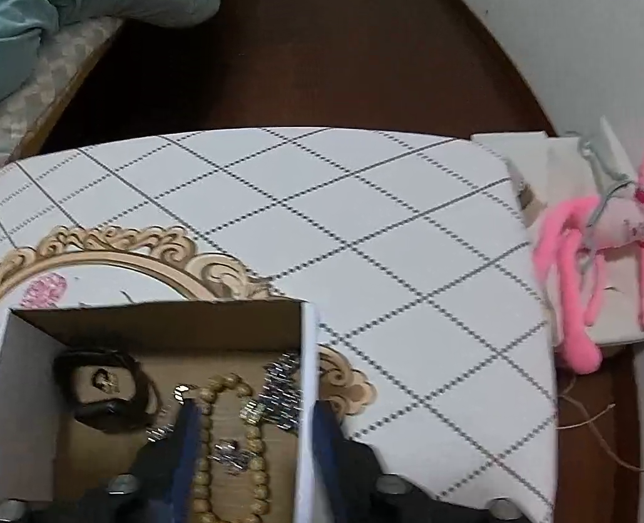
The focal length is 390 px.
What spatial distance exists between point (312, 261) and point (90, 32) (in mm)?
701

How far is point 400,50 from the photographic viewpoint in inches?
46.88

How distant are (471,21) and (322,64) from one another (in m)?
0.748

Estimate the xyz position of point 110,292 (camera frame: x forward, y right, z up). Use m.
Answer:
(0.251, -0.153, -0.020)

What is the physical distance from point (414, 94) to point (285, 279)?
3.284 ft

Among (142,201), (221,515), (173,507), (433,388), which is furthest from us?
(142,201)

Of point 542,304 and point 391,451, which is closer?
point 391,451

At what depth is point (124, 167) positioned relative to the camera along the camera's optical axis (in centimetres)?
31.3

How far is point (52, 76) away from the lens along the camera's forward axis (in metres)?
0.469

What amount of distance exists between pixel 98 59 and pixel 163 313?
73.8 cm

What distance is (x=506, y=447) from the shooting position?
0.656ft

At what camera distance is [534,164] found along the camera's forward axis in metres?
0.633

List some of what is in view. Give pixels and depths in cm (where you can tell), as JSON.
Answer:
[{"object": "pink plush toy", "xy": [597, 237]}, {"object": "black watch", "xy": [106, 388], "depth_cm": 21.2}, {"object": "open cardboard box", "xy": [17, 413], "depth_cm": 16.0}, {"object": "wooden bead bracelet", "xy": [233, 450]}]

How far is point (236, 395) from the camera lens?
0.212 m

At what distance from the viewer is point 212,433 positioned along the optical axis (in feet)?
0.661

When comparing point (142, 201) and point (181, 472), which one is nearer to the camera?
point (181, 472)

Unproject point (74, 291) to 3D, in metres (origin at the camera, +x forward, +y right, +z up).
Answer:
(0.251, -0.187, -0.018)

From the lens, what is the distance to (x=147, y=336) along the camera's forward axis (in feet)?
0.659
